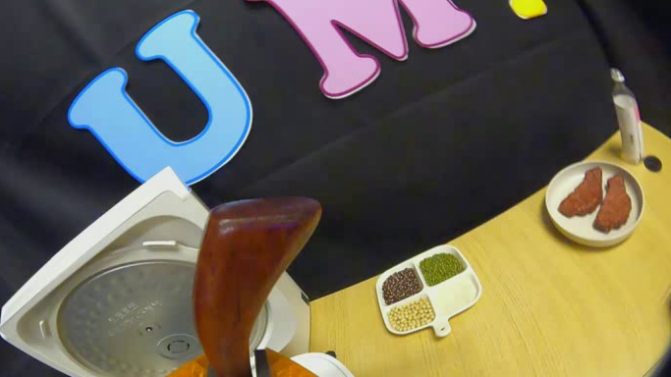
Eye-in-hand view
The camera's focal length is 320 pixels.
<question>distance from camera to pixel (x=43, y=138)?</question>
<answer>43.7 centimeters</answer>
<question>What's the distance to pixel (x=128, y=253) from the camera position?</question>
<answer>17.4 centimeters</answer>
<question>Tell me the distance between pixel (x=152, y=247) and pixel (x=307, y=280).</question>
<answer>53.3 centimeters</answer>
<question>how far away is pixel (x=307, y=280) from the camera in this shot</question>
<answer>67.7 centimeters</answer>
